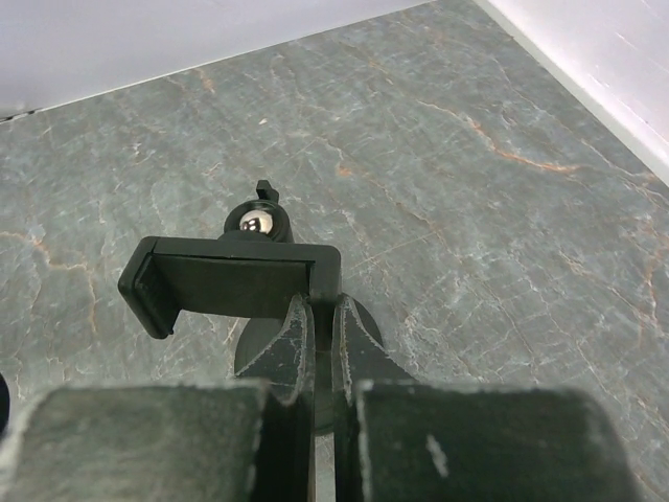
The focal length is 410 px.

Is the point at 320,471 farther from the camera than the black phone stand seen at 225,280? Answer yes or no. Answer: No.
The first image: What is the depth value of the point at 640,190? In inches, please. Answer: 14.2 in.
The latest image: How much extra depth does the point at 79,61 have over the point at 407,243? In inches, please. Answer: 8.1 in.
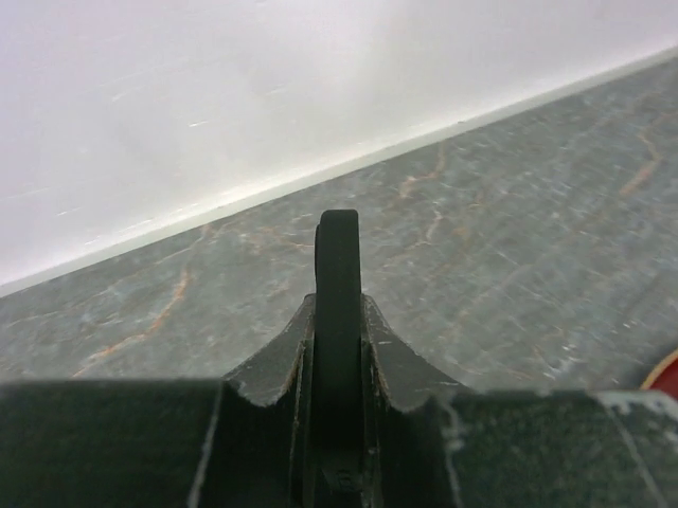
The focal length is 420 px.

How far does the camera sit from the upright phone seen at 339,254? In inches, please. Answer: 4.7 in.
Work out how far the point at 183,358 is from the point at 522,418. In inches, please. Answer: 15.8 in.
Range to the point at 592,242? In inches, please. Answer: 16.4 in.
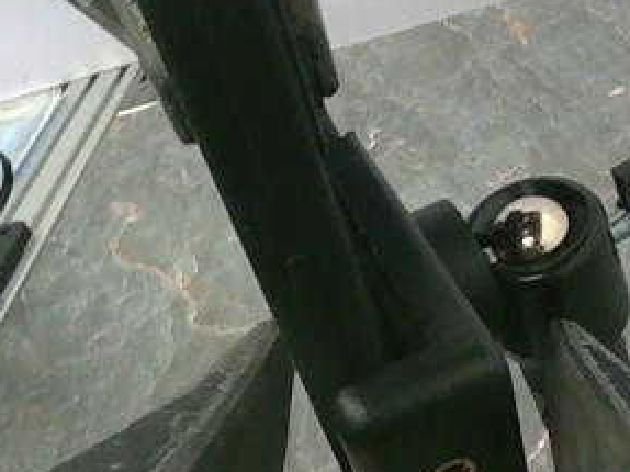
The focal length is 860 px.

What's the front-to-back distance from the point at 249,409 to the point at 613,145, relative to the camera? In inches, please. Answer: 12.7 in.
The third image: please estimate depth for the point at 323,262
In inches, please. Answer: 4.2 in.
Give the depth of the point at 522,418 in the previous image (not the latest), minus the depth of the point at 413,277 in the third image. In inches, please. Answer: -3.7 in.
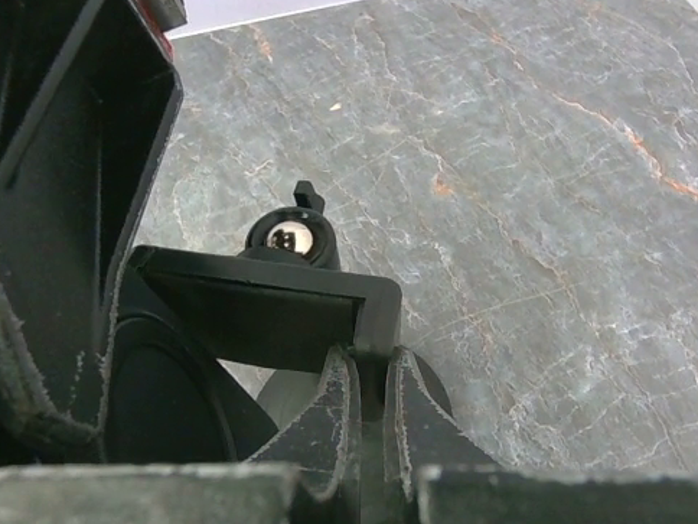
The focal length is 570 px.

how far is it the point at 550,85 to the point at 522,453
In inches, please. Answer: 11.9 in.
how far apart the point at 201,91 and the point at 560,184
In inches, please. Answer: 12.4 in.
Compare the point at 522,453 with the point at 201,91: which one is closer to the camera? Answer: The point at 522,453.
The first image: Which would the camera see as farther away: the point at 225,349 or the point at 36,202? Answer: The point at 36,202.
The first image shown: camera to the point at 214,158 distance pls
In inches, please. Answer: 17.5 in.
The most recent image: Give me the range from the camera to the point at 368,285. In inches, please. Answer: 5.8 in.
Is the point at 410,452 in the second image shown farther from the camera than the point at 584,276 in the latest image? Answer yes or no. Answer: No.
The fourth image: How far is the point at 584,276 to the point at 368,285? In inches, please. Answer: 9.6 in.
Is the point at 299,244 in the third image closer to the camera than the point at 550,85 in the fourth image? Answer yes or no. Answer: Yes.
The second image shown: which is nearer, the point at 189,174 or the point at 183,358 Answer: The point at 183,358.
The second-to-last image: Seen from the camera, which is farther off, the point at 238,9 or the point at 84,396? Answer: The point at 84,396.
